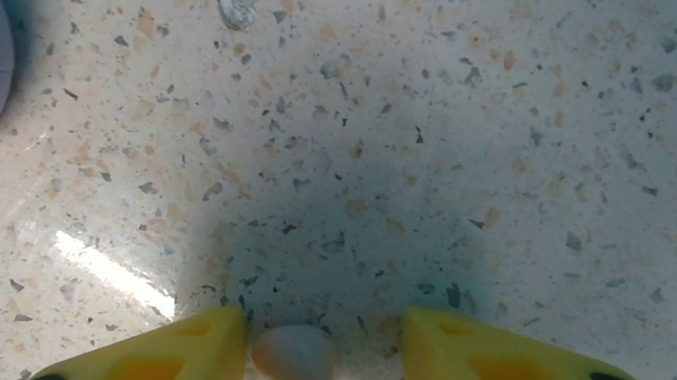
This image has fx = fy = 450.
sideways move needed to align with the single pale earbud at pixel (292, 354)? 0.2 in left
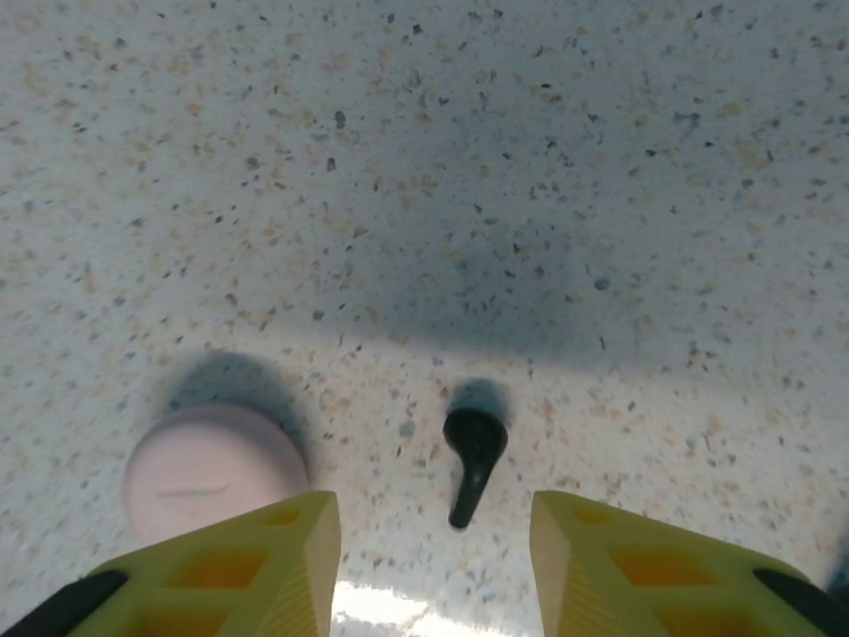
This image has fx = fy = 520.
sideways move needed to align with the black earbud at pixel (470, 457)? 0.4 in right
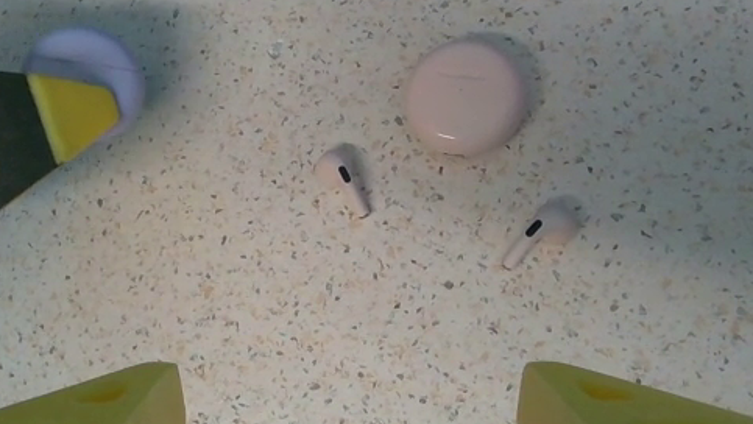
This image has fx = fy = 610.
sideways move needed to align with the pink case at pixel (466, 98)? 1.9 in right
